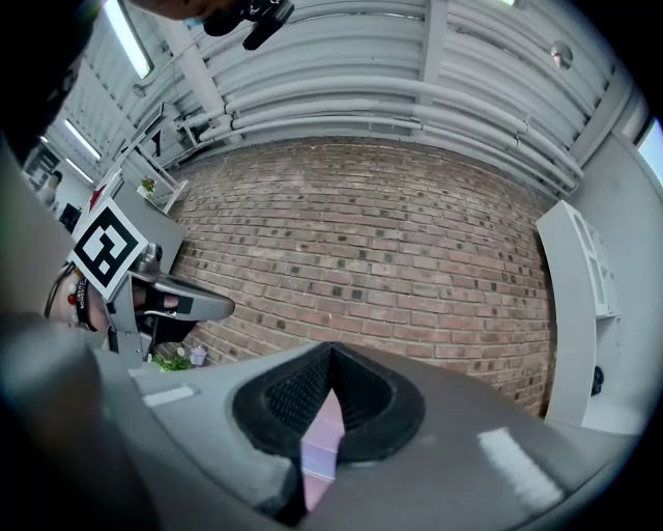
the depth at the spot at pixel [306, 350]? Roughly is fine.
Answer:
roughly 91 mm
how far is the spot at pixel [464, 163] from the spot at pixel [225, 264] in real life
Roughly is fine.
Answer:
roughly 1736 mm
How far is the spot at pixel [327, 134] from where the picture was taken? Roughly is fine.
Answer:
roughly 1075 mm
Depth comparison between the spot at pixel [289, 148] and the spot at pixel [393, 195]: which is farther?
Answer:
the spot at pixel [289, 148]
